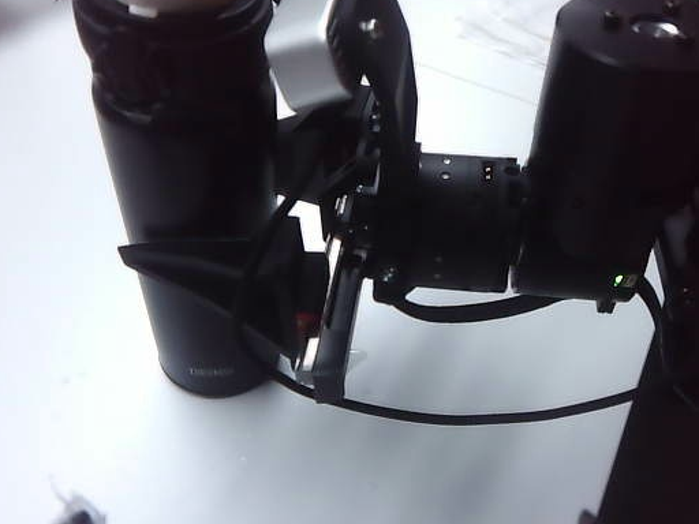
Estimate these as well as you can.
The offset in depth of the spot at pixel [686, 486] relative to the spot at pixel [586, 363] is -1.9 inches.
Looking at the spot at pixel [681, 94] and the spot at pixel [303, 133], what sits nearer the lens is the spot at pixel [681, 94].
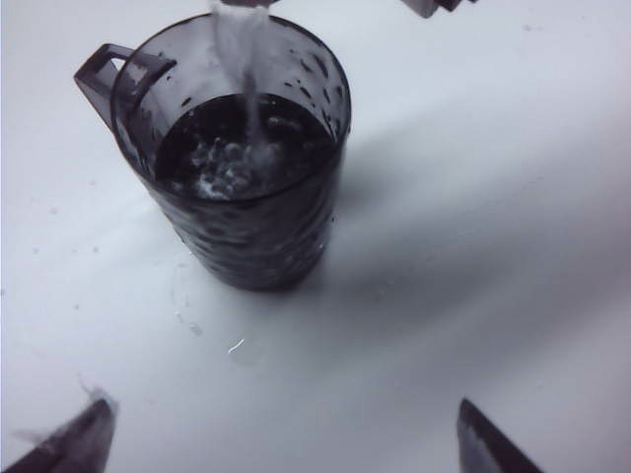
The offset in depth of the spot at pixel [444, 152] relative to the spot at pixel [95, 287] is 1.5 inches.
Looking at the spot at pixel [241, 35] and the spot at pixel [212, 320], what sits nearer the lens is the spot at pixel [241, 35].
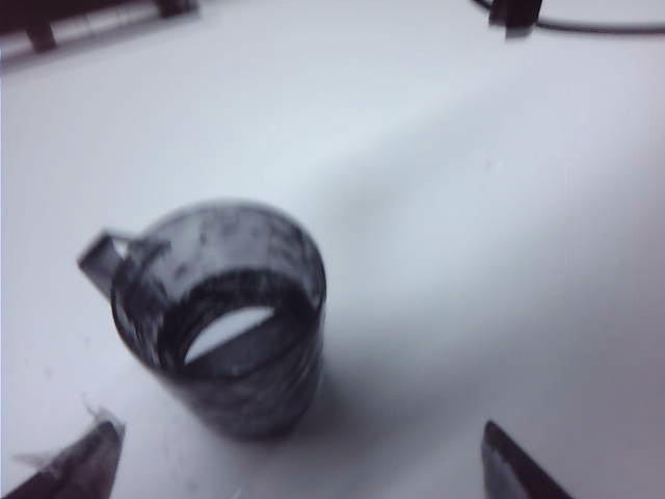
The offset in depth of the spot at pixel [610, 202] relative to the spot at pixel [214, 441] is 3.9 inches.
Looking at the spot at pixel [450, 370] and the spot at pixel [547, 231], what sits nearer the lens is the spot at pixel [450, 370].
